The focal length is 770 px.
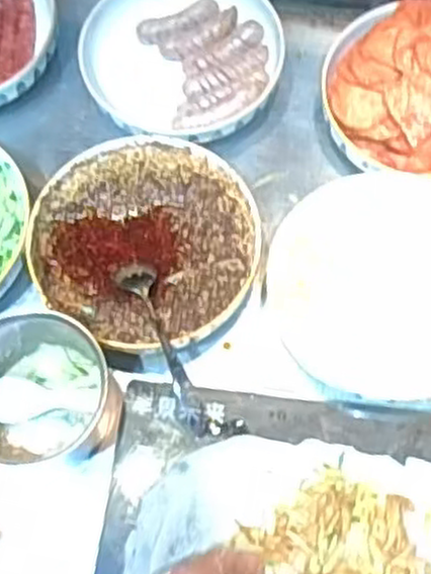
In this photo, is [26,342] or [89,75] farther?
[89,75]

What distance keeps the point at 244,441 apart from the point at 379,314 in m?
0.176

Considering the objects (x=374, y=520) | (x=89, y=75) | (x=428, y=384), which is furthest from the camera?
(x=89, y=75)

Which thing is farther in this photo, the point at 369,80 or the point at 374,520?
the point at 369,80

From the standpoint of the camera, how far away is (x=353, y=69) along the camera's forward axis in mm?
797

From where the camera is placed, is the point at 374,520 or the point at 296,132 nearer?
the point at 374,520

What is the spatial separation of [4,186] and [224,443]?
14.04 inches

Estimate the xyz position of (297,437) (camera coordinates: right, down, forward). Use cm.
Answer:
(7.6, 14.0, 72.0)

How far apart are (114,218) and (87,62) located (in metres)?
0.201

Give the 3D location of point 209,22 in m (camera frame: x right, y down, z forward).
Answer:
(-0.007, -0.304, 0.888)

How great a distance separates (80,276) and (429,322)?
34.3cm

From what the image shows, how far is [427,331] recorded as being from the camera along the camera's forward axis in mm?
734

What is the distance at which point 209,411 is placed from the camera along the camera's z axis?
73.5 centimetres

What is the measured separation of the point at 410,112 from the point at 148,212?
282 mm

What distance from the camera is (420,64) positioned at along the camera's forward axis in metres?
0.757

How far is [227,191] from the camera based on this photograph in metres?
0.792

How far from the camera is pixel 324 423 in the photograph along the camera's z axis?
0.727 m

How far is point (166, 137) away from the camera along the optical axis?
0.804m

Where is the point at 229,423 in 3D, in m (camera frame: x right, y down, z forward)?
(0.013, 0.130, 0.731)

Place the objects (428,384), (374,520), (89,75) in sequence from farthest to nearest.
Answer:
(89,75) → (428,384) → (374,520)

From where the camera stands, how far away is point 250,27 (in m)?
0.883

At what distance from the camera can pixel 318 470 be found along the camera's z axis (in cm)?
70.0

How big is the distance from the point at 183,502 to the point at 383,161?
0.391 meters
